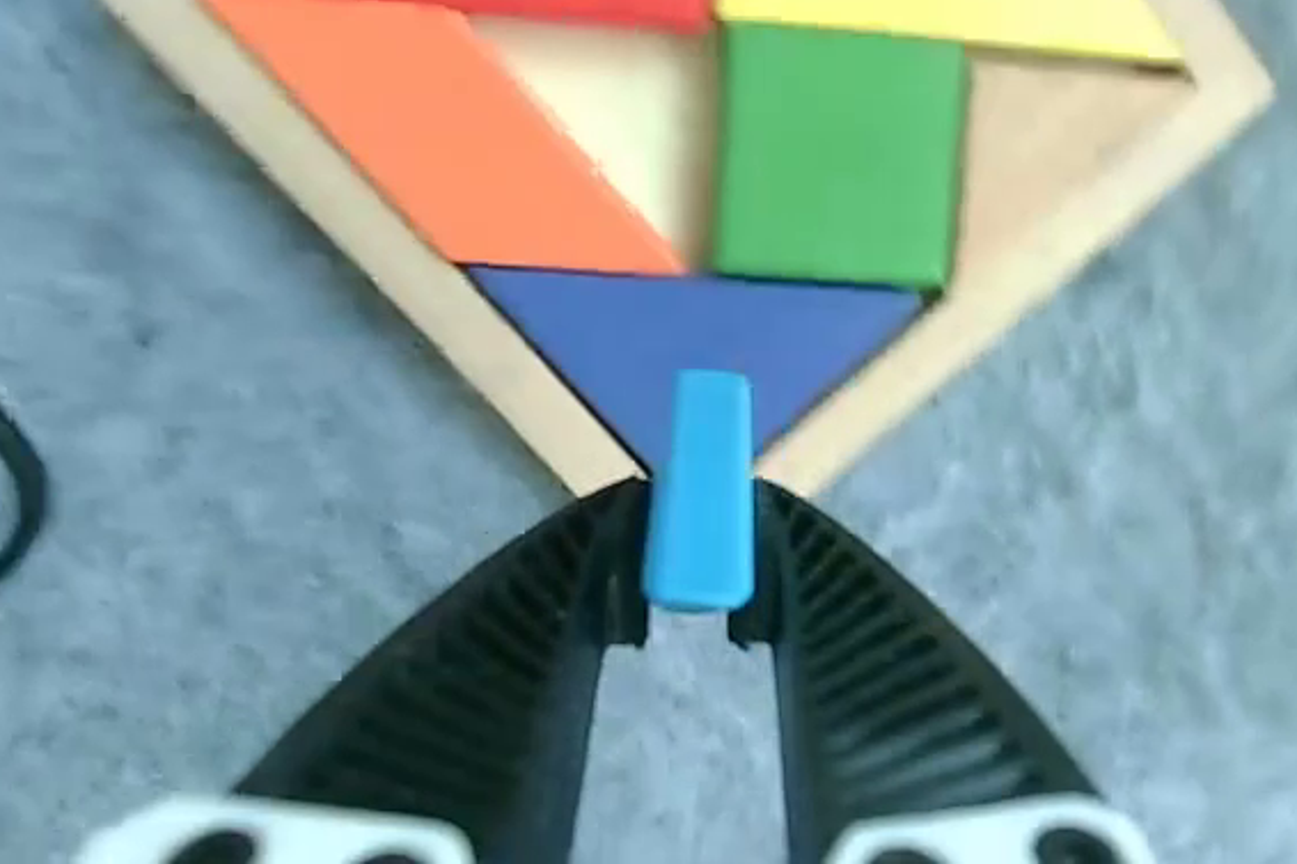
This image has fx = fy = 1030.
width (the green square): 3.5 centimeters
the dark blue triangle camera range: 15.3 centimeters
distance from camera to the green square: 14.9 centimeters
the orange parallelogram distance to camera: 14.5 centimeters
